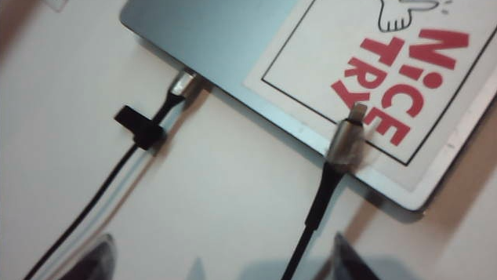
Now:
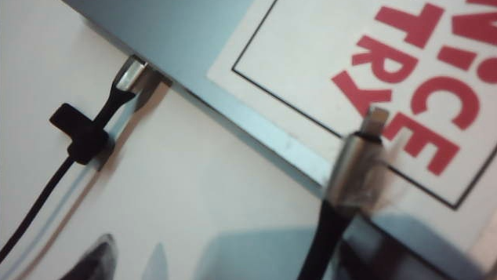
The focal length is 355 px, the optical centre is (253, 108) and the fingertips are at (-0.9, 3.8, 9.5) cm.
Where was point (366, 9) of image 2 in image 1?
[354, 40]
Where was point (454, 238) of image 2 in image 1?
[405, 183]
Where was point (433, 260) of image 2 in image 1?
[393, 197]
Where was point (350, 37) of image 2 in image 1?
[344, 58]
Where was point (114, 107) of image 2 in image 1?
[168, 108]
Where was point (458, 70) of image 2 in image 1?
[411, 80]
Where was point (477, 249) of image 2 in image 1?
[418, 189]
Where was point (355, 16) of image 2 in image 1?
[346, 44]
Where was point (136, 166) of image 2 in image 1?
[185, 152]
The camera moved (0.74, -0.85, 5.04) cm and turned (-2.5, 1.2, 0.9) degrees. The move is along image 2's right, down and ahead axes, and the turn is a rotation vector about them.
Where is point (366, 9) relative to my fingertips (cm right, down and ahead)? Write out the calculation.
Same point in image 1: (354, 40)
Lens distortion: small
Without the rotation = (354, 40) rotated by (2.5, -1.2, -0.9) degrees = (346, 23)
Shift in x = 346 − 366 = -20 px
Pixels from centre = 346 − 253 = 93 px
Depth = (focal length × move right − pixels from centre × move ahead) / shift = (355 × 0.74 − 93 × 5.04) / (-20) = (262.7 − 468.72) / (-20) = -206.02 / (-20) = 10.3 cm
Right of the camera = (x − centre x) × depth / focal length = (366 − 253) × 10.3 / 355 = 3.3 cm
Down from the camera = (y − centre y) × depth / focal length = (9 − 108) × 10.3 / 355 = -2.9 cm
Offset = (right, down, depth) − fingertips = (3.3, -2.9, 10.3) − (-0.9, 3.8, 9.5) = (4.2, -6.7, 0.8) cm
If I closed now, would that point be between the fingertips? no
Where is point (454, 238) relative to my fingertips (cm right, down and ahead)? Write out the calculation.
Same point in image 1: (405, 183)
Lens distortion: small
Without the rotation = (405, 183) rotated by (2.5, -1.2, -0.9) degrees = (396, 164)
Shift in y = 164 − 238 = -74 px
Pixels from centre = 164 − 108 = 56 px
Depth = (focal length × move down − pixels from centre × move ahead) / shift = (355 × (-0.85) − 56 × 5.04) / (-74) = (-301.75 − 282.24) / (-74) = -583.99 / (-74) = 7.9 cm
Right of the camera = (x − centre x) × depth / focal length = (454 − 253) × 7.9 / 355 = 4.5 cm
Down from the camera = (y − centre y) × depth / focal length = (238 − 108) × 7.9 / 355 = 2.9 cm
Offset = (right, down, depth) − fingertips = (4.5, 2.9, 7.9) − (-0.9, 3.8, 9.5) = (5.4, -0.9, -1.6) cm
If I closed now, would that point be between the fingertips? no
